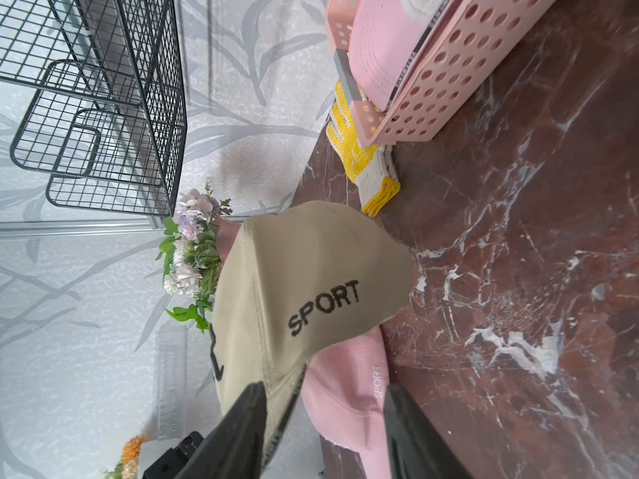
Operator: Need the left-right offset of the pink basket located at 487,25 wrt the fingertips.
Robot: It comes to 116 millimeters to the right.
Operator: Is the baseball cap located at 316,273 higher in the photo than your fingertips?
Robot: Yes.
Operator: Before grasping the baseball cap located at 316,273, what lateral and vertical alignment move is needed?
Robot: Shift 4 millimeters to the left and 16 millimeters up.
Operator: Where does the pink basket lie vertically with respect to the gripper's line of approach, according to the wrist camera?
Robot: Should be 131 millimeters up.
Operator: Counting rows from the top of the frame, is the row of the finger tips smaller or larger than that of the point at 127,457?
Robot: The row number is smaller for the finger tips.
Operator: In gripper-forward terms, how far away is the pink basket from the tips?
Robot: 174 millimeters ahead.
